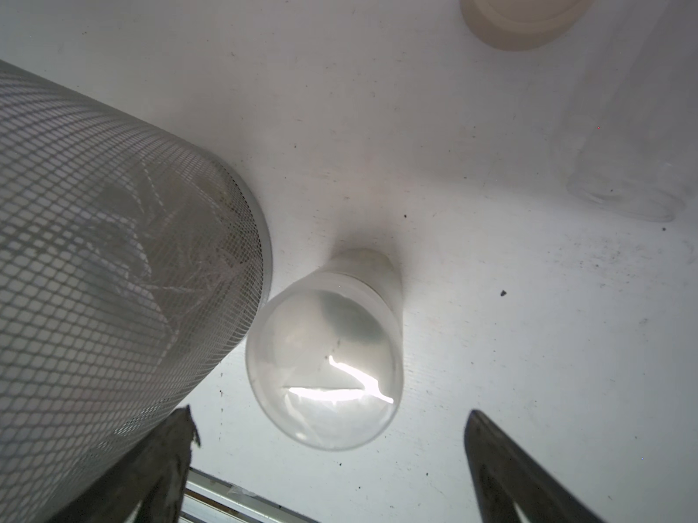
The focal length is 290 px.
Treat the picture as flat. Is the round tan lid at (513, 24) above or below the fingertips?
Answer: above
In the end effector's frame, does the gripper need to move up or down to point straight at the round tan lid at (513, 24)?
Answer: up
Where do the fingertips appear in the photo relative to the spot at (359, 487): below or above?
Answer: above
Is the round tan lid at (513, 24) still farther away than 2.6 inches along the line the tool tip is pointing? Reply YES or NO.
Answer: YES
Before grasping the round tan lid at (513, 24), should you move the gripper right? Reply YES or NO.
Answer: YES
